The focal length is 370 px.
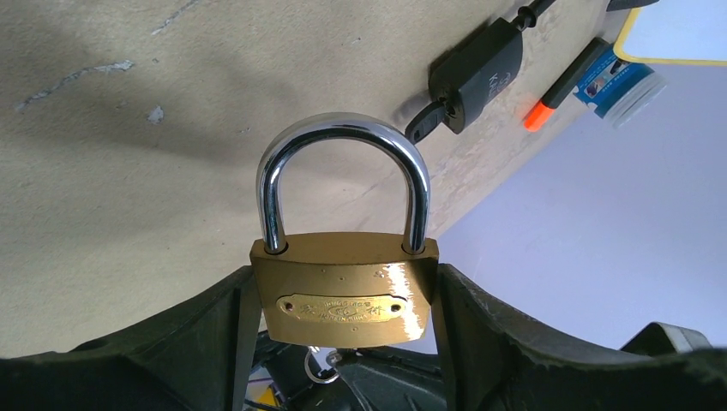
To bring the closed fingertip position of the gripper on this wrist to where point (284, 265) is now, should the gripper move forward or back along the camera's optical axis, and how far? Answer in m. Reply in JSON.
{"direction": "back", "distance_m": 0.024}

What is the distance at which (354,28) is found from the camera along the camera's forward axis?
14.6cm

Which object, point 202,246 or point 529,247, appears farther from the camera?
point 529,247

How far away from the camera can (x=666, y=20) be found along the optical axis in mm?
268

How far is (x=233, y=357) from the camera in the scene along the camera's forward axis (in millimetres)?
103

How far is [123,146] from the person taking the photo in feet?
0.403

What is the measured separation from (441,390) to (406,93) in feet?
0.516

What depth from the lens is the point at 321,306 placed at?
130mm

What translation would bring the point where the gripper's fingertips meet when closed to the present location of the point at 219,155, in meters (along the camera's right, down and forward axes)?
(-0.056, -0.048, 0.007)

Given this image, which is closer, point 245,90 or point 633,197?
point 245,90

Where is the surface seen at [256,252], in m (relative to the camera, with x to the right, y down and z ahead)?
(-0.039, 0.015, 0.127)

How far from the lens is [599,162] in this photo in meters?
0.648

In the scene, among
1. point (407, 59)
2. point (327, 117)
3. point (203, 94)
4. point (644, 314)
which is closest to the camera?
point (327, 117)

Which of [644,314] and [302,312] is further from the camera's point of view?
[644,314]

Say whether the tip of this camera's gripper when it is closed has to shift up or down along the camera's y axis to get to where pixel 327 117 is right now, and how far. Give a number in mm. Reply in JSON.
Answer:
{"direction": "up", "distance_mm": 51}

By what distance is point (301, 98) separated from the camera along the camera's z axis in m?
0.159

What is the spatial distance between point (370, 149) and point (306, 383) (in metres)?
0.376

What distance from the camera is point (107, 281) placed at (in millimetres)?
176

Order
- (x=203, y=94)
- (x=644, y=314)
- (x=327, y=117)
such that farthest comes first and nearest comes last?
(x=644, y=314) → (x=203, y=94) → (x=327, y=117)

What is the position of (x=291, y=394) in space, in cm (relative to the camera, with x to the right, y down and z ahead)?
(-10.1, 24.2, 47.7)

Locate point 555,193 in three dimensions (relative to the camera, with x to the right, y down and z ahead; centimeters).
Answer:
(33.9, -2.7, 66.8)

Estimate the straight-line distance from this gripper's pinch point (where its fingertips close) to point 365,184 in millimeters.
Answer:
139

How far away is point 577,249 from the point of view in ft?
2.121

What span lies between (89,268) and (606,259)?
710 mm

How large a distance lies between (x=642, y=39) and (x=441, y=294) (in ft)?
1.014

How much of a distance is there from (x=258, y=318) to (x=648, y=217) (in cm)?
70.3

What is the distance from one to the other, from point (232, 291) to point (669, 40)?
36.6 cm
